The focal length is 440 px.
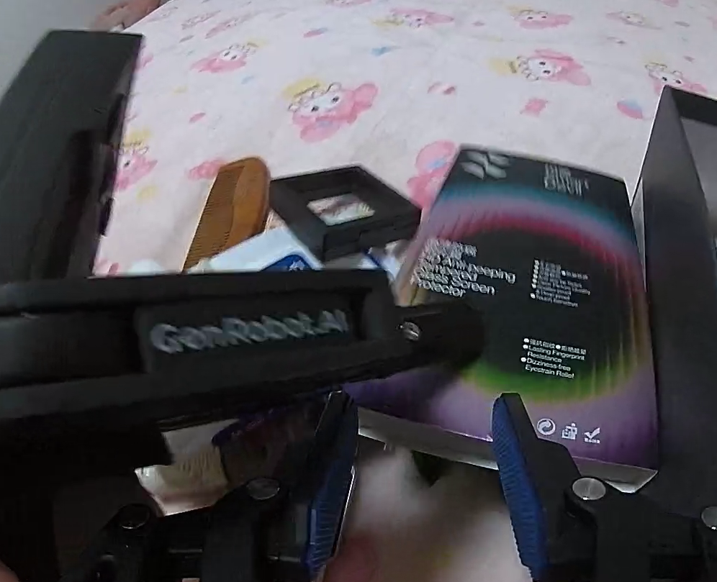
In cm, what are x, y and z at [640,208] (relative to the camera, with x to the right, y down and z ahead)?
(15.2, -4.6, 20.3)

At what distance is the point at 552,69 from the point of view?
0.361m

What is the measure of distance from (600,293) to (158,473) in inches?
8.41

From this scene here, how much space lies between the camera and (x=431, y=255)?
0.177 m

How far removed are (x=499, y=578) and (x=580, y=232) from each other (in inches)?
6.12

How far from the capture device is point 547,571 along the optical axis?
0.195 feet

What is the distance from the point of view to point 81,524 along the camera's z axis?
72mm

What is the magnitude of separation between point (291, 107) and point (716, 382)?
1.242 ft

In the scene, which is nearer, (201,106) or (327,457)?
(327,457)

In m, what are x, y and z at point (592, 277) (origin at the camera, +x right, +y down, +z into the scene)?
(0.094, -0.006, 0.162)

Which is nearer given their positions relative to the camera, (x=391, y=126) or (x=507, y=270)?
(x=507, y=270)

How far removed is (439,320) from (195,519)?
84mm

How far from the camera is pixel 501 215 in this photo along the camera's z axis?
190 millimetres

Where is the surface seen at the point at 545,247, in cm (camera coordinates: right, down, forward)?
(7.8, -1.8, 17.5)

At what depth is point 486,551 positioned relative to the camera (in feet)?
0.507

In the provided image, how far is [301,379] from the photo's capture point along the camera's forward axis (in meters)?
0.069

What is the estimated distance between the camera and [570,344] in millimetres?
141

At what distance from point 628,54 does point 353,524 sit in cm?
52.0

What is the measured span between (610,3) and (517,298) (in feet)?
2.169

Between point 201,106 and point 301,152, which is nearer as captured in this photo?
point 301,152

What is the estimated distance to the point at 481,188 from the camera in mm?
205

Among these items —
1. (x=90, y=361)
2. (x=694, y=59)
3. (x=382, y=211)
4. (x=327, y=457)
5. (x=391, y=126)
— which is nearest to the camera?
(x=90, y=361)

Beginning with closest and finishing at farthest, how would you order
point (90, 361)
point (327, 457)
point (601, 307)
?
point (90, 361) → point (327, 457) → point (601, 307)
